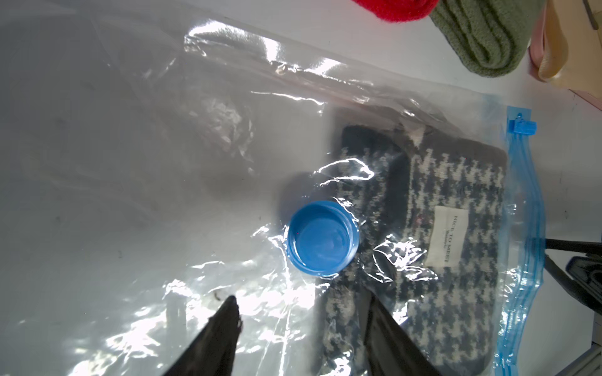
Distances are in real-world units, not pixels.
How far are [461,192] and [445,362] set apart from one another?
13.4cm

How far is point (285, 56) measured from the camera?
153mm

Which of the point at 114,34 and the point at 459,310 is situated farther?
the point at 459,310

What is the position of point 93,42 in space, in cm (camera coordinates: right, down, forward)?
(-11.0, -7.1, 11.2)

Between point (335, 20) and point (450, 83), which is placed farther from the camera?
point (450, 83)

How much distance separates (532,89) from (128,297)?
0.497 m

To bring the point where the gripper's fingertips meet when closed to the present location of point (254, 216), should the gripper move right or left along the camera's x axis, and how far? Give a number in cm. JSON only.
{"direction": "left", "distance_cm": 3.3}

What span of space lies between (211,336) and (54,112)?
132 mm

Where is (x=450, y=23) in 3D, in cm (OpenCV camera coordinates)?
(14.9, -14.9, 20.8)

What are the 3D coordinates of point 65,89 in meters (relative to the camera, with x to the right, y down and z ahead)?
(-0.121, -0.046, 0.109)

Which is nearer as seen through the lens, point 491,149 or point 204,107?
point 204,107

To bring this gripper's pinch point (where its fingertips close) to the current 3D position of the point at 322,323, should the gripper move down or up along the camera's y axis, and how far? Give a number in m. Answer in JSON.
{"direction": "down", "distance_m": 0.059}

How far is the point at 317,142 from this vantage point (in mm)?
166

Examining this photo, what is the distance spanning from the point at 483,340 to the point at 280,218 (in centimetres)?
21.2

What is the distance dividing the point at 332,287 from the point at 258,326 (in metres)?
0.062

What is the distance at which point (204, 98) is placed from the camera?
0.441ft

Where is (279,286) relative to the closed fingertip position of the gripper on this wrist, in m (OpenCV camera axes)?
(-0.016, 0.023, 0.066)

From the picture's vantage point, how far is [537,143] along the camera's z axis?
0.307 m

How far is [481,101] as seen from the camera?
250 mm

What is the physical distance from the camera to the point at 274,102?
151 millimetres

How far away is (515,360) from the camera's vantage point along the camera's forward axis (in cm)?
31.2

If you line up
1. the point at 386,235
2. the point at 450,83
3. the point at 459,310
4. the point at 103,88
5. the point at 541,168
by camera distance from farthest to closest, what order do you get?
the point at 541,168, the point at 450,83, the point at 459,310, the point at 386,235, the point at 103,88

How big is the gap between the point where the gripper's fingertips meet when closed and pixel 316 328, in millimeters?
103

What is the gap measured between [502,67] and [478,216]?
0.156m

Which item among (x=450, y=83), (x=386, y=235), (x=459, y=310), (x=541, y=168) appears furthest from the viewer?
(x=541, y=168)

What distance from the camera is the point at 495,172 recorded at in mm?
192

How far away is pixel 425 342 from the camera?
0.557 feet
